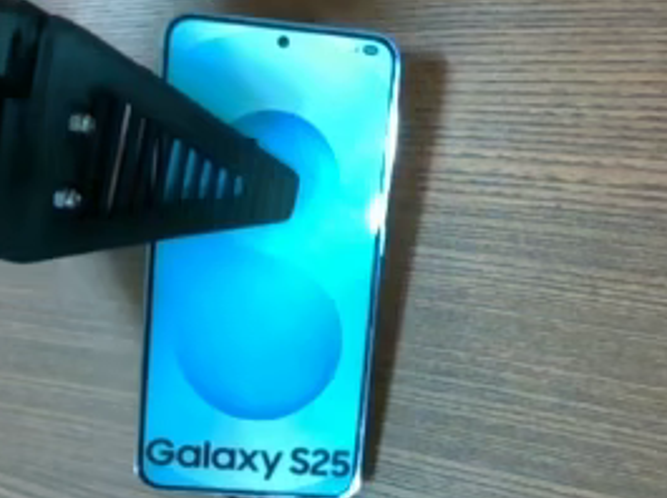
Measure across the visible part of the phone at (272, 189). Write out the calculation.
True size ≈ 14.4 cm
Opposite edges: (248, 494), (285, 25)
Apparent size = sqrt((285 - 248)^2 + (494 - 25)^2) = 470 px
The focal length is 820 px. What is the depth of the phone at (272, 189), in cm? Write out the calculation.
Distance from the camera = focal length * true size / apparent size = 820 * 14.4 / 470 = 25.1 cm
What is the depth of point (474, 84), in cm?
25.2
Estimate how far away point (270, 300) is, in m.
0.251
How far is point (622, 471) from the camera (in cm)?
23.2
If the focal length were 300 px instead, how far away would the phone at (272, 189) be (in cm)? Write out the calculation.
Distance from the camera = focal length * true size / apparent size = 300 * 14.4 / 470 = 9.2 cm
